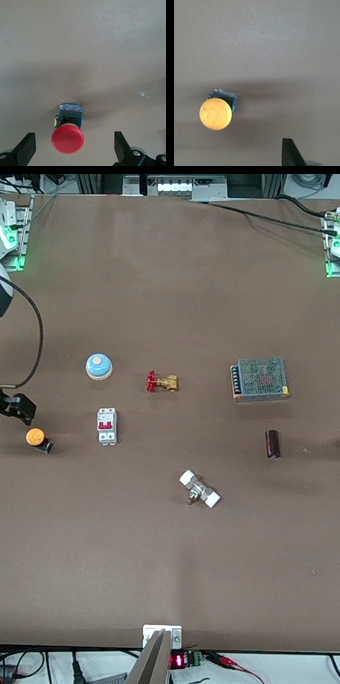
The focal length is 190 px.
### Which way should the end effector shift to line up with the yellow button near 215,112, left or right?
left

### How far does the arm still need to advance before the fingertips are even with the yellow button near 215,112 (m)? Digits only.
0.067

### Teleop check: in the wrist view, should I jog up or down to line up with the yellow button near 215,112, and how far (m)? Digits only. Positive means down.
-0.005

